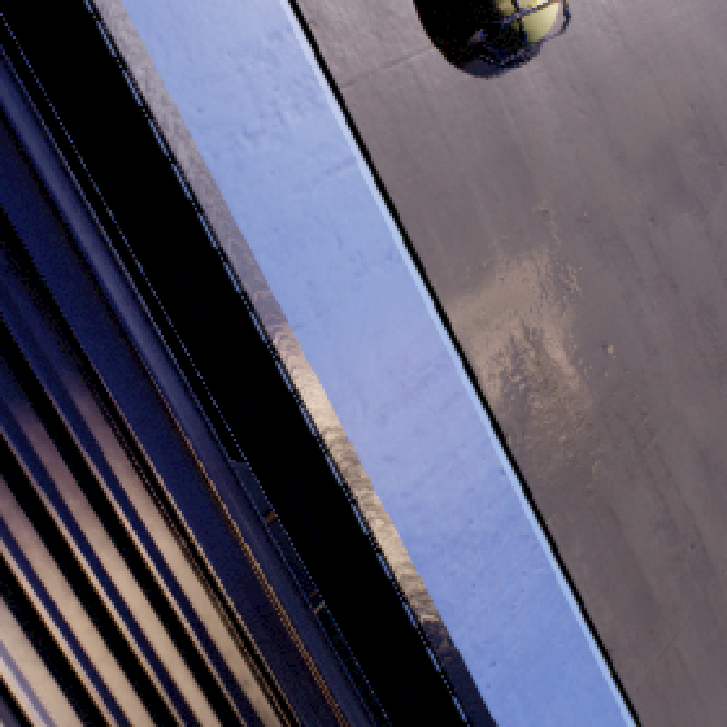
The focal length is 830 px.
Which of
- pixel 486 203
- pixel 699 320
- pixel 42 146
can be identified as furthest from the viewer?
pixel 699 320

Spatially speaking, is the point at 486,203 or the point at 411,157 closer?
the point at 411,157

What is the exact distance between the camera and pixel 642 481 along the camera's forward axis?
2.74 m

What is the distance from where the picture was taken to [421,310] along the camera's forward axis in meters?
2.25

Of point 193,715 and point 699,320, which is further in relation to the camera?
point 699,320

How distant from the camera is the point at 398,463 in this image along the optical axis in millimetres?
2156

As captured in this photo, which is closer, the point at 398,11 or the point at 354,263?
the point at 354,263

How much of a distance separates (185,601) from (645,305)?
69.1 inches

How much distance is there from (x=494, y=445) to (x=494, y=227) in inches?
24.8

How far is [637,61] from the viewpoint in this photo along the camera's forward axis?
2.92 m

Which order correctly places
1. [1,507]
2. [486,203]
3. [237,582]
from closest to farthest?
[1,507]
[237,582]
[486,203]

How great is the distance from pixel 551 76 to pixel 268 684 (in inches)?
78.9

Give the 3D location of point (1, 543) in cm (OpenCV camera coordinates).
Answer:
(-84, 41, 188)

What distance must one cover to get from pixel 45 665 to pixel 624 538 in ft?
5.67

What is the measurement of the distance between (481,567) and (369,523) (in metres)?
0.40

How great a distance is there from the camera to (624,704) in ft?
8.58

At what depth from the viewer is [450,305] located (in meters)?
2.31

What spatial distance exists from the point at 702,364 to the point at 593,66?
1098 millimetres

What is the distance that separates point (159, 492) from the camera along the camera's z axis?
2116 mm

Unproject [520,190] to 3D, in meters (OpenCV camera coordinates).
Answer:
(0.46, -0.52, 2.51)

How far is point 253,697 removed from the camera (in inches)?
87.7

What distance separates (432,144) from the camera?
91.1 inches

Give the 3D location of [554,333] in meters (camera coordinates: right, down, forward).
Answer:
(0.57, -0.09, 2.55)
